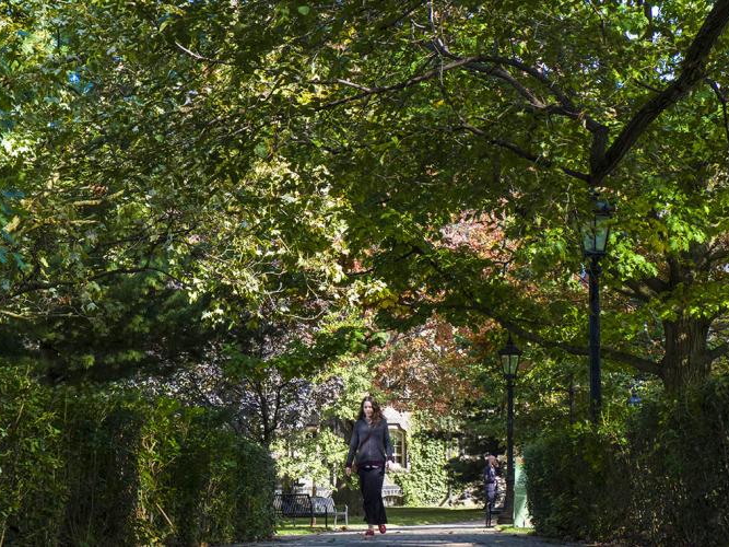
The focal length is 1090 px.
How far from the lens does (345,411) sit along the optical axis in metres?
33.9

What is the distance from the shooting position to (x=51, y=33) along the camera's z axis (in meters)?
14.2

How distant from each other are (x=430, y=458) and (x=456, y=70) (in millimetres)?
39338

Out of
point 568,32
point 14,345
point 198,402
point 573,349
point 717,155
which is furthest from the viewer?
point 198,402

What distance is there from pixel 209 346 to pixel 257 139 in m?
15.5

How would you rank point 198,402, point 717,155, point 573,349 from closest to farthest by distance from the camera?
point 717,155, point 573,349, point 198,402

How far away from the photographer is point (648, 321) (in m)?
20.4

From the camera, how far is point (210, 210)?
15.7 m

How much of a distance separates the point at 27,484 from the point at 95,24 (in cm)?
641

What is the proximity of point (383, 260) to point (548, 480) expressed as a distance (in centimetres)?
459

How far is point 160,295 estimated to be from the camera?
82.5 ft

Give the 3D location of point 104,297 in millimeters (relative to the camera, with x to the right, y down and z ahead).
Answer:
(-5533, 500, 23200)

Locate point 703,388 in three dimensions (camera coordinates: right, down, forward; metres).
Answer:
(2.80, 0.95, 8.96)

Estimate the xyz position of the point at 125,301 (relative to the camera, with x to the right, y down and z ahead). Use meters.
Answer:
(-5.32, 0.62, 24.26)

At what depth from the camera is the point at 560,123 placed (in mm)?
13795

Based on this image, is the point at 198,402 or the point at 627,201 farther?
the point at 198,402

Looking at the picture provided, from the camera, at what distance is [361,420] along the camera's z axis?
1573 cm

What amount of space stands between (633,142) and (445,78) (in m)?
3.36

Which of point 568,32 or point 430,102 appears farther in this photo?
point 430,102

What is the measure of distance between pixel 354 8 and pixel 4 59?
3989 mm

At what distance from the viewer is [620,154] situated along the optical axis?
12.4 meters

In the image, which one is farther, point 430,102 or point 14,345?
point 14,345

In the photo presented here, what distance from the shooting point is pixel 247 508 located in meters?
16.9
